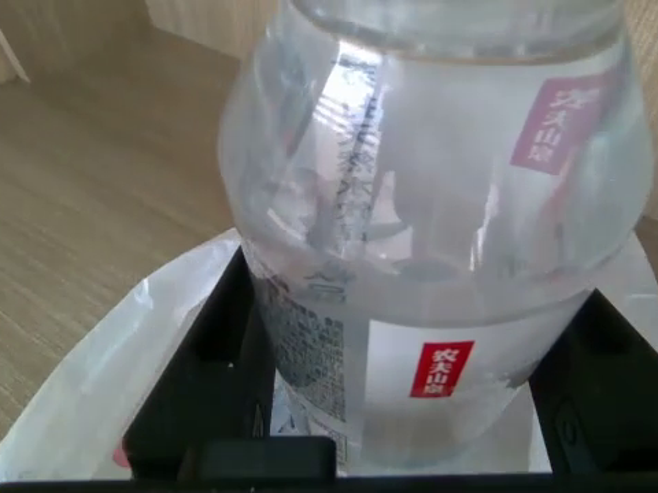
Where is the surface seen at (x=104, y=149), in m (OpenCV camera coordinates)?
(-0.173, -0.075, 0.352)

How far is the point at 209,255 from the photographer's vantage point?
19.1cm

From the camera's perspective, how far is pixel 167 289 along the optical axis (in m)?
0.185

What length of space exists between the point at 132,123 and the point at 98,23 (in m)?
0.138

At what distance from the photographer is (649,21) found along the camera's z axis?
23.7 cm

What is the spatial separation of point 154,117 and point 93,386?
27.2 cm

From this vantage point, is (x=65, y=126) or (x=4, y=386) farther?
(x=65, y=126)

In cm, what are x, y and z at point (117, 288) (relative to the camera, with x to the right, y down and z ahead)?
(-12.4, 2.5, 26.8)

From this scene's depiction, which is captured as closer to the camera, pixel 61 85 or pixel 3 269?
pixel 3 269

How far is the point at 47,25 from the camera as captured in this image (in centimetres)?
40.1

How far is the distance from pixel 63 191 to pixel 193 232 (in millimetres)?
108

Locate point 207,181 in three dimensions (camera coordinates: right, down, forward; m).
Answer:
(-0.087, -0.047, 0.326)

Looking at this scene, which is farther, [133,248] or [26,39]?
[26,39]

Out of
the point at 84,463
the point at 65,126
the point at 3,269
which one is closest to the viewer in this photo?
the point at 84,463

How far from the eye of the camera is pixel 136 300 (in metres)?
0.183

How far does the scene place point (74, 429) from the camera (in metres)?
0.158

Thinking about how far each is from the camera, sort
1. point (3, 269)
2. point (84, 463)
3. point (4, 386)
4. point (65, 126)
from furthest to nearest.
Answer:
point (65, 126), point (3, 269), point (4, 386), point (84, 463)

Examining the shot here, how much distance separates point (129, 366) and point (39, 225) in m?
0.185

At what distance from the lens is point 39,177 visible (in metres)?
0.334

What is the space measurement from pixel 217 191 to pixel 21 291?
131mm

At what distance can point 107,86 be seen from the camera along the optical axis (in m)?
0.411

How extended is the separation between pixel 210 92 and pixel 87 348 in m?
0.287

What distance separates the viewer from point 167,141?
35.8 centimetres
